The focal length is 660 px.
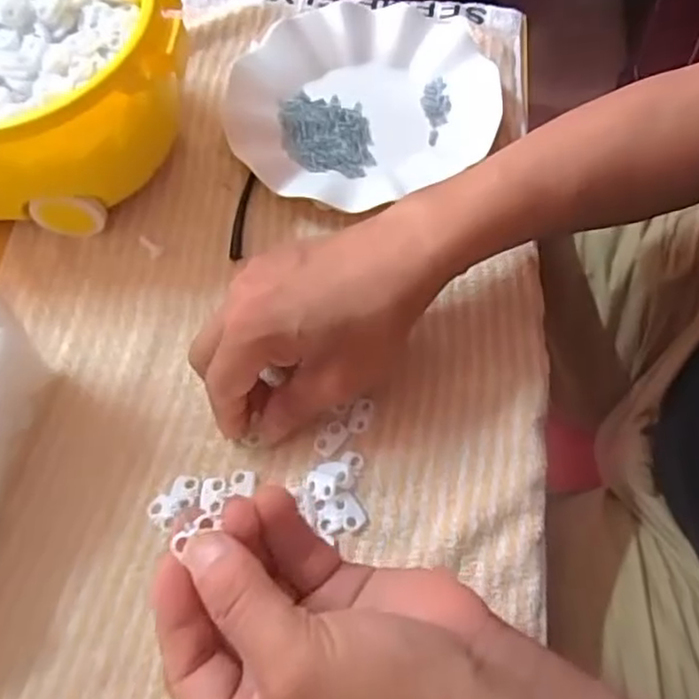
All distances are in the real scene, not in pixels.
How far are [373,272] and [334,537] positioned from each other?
131mm

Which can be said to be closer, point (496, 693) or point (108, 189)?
point (496, 693)

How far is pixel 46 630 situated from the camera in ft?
1.132

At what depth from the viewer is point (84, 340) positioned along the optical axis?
0.400 metres

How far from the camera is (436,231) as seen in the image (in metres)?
0.305

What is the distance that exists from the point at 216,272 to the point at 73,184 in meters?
0.091

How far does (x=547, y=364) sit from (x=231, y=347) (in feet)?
0.561

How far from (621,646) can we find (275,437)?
209 millimetres

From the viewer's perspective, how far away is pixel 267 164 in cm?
41.3

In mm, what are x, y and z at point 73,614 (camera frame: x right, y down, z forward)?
(-122, 117, 346)

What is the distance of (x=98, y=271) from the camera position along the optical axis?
0.418 m

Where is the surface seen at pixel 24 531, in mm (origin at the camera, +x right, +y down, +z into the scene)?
(-155, 85, 368)

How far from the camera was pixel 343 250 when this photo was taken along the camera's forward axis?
0.310 m

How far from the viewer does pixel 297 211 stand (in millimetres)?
421

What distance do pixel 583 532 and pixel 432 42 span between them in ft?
1.155

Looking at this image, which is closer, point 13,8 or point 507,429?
point 507,429

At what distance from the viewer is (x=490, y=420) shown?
0.357 metres

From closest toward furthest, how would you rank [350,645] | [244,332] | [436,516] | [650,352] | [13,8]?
[350,645] → [244,332] → [436,516] → [13,8] → [650,352]

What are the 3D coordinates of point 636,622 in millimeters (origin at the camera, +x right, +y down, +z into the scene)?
(154, 143, 359)

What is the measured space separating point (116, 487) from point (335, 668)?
180 mm

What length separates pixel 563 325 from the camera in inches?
19.13

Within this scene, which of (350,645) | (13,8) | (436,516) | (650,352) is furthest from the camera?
(650,352)

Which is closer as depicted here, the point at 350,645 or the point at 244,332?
the point at 350,645
